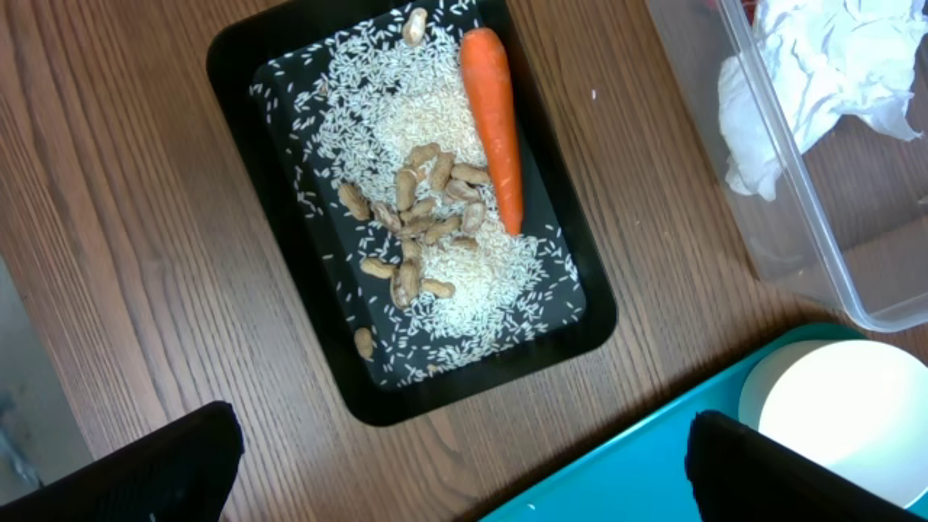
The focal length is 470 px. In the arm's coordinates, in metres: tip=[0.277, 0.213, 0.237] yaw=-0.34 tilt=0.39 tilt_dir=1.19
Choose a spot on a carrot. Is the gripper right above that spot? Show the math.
Carrot: pixel (485, 64)
Spot straight below the gripper: (457, 286)
Gap right in the image ≈ 0.015 m
Gap up in the image ≈ 0.145 m
Image right, in the arm's axes = (cos(yaw), sin(yaw)) = (cos(-0.34), sin(-0.34)) = (0.943, -0.333)
Image up, in the arm's axes = (-sin(yaw), cos(yaw)) = (0.333, 0.943)
Move = gap right · image right + gap up · image up = 0.015 · (0.943, -0.333) + 0.145 · (0.333, 0.943) = (0.062, 0.132) m
New position = tip + move = (0.277, 0.213) + (0.062, 0.132) = (0.339, 0.345) m
Distance to move = √(0.062² + 0.132²) = 0.146 m
Lined up (within 0.02 m)? 0.146 ≥ 0.02, so no
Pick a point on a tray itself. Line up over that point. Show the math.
Tray itself: pixel (627, 483)
Spot straight below the gripper: (457, 286)
Gap right in the image ≈ 0.128 m
Gap up in the image ≈ -0.147 m
Image right, in the arm's axes = (cos(yaw), sin(yaw)) = (cos(-0.34), sin(-0.34)) = (0.943, -0.333)
Image up, in the arm's axes = (-sin(yaw), cos(yaw)) = (0.333, 0.943)
Move = gap right · image right + gap up · image up = 0.128 · (0.943, -0.333) + (-0.147) · (0.333, 0.943) = (0.072, -0.181) m
New position = tip + move = (0.277, 0.213) + (0.072, -0.181) = (0.349, 0.032) m
Distance to move = √(0.072² + (-0.181)²) = 0.195 m
Lined up before the move (within 0.02 m)? 0.195 ≥ 0.02, so no
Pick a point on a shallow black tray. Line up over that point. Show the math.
Shallow black tray: pixel (295, 23)
Spot straight below the gripper: (457, 286)
Gap right in the image ≈ -0.111 m
Gap up in the image ≈ 0.177 m
Image right, in the arm's axes = (cos(yaw), sin(yaw)) = (cos(-0.34), sin(-0.34)) = (0.943, -0.333)
Image up, in the arm's axes = (-sin(yaw), cos(yaw)) = (0.333, 0.943)
Move = gap right · image right + gap up · image up = -0.111 · (0.943, -0.333) + 0.177 · (0.333, 0.943) = (-0.046, 0.204) m
New position = tip + move = (0.277, 0.213) + (-0.046, 0.204) = (0.231, 0.417) m
Distance to move = √((-0.046)² + 0.204²) = 0.209 m
Lined up before the move (within 0.02 m)? 0.209 ≥ 0.02, so no
